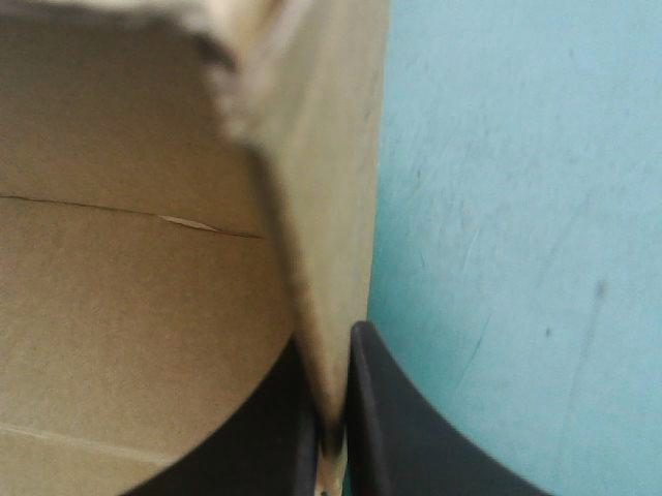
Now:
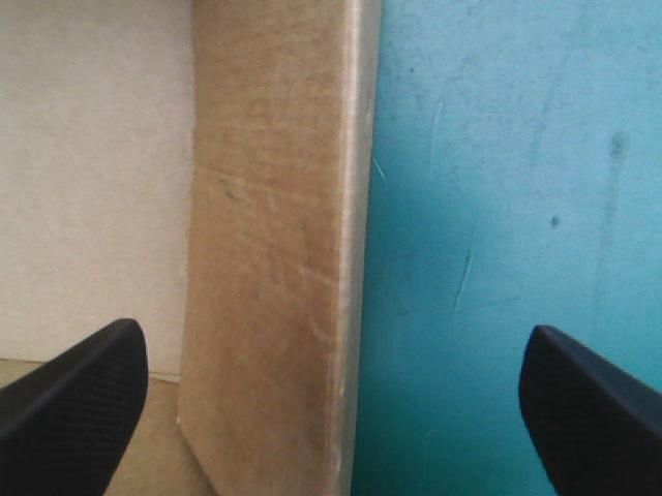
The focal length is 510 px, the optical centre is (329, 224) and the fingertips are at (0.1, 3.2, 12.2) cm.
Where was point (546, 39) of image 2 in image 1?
[560, 206]
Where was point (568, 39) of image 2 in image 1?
[575, 209]
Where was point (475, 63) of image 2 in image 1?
[507, 209]
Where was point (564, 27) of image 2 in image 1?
[573, 201]
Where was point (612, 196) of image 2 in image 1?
[593, 324]
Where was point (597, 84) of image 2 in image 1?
[592, 243]
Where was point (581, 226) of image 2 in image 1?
[567, 340]
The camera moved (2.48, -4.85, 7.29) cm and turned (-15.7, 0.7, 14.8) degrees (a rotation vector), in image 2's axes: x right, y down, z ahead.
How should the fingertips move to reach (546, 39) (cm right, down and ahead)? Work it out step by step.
Same point in image 1: (560, 206)
Lens distortion: small
Without the rotation = (560, 206) rotated by (15.7, -0.7, -14.8) degrees = (536, 0)
Parallax in y = 0 - 39 = -39 px
Pixels from centre = 0 - 224 = -224 px
Depth = (focal length * move down - pixels from centre * move ahead) / parallax = (510 * (-4.85) - (-224) * 7.29) / (-39) = (-2473.5 - (-1632.96)) / (-39) = -840.54 / (-39) = 21.6 cm
Right of the camera = (x - centre x) * depth / focal length = (546 - 329) * 21.6 / 510 = 9.2 cm
Down from the camera = (y - centre y) * depth / focal length = (39 - 224) * 21.6 / 510 = -7.8 cm
From the fingertips = (right, down, depth) - fingertips = (9.2, -7.8, 21.6) - (0.1, 3.2, 12.2) = (9.1, -11.0, 9.4) cm
Between the fingers? no
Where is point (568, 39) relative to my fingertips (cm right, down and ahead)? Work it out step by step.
Same point in image 1: (575, 209)
Lens distortion: small
Without the rotation = (575, 209) rotated by (15.7, -0.7, -14.8) degrees = (552, -1)
Parallax in y = -1 - 39 = -40 px
Pixels from centre = -1 - 224 = -225 px
Depth = (focal length * move down - pixels from centre * move ahead) / parallax = (510 * (-4.85) - (-225) * 7.29) / (-40) = (-2473.5 - (-1640.25)) / (-40) = -833.25 / (-40) = 20.8 cm
Right of the camera ≈ 9.6 cm
Down from the camera ≈ -7.4 cm
From the fingertips = (right, down, depth) - fingertips = (9.6, -7.4, 20.8) - (0.1, 3.2, 12.2) = (9.5, -10.6, 8.6) cm
Between the fingers? no
